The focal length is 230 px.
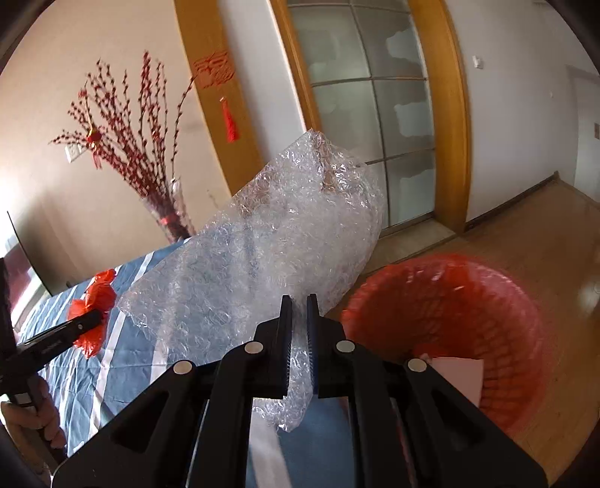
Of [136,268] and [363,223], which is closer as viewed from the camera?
[363,223]

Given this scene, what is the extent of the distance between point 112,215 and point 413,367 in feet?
3.76

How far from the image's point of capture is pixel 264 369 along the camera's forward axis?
0.07m

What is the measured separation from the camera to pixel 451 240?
137.2 centimetres

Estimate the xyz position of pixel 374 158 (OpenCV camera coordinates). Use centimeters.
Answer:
(44.7, -51.1, 127.6)

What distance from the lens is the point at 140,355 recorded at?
0.819 ft

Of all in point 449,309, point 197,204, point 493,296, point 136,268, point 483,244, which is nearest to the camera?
point 493,296

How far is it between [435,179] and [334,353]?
1755 mm

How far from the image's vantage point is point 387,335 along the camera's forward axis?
329 millimetres

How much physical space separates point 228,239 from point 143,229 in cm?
96.3

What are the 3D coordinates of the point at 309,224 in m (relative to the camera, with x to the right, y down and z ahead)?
(0.006, -0.012, 0.139)

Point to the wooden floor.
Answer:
[543, 233]

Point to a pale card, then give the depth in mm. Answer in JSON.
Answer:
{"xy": [461, 375], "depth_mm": 253}

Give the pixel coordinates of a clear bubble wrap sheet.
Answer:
[262, 240]

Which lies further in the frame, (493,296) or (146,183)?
(146,183)

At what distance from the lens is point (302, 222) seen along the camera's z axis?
141 mm

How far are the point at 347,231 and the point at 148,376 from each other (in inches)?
11.91

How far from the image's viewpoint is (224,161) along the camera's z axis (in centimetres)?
80.2

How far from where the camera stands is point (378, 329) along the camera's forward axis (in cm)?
30.2

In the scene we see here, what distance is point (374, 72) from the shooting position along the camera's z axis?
996 mm
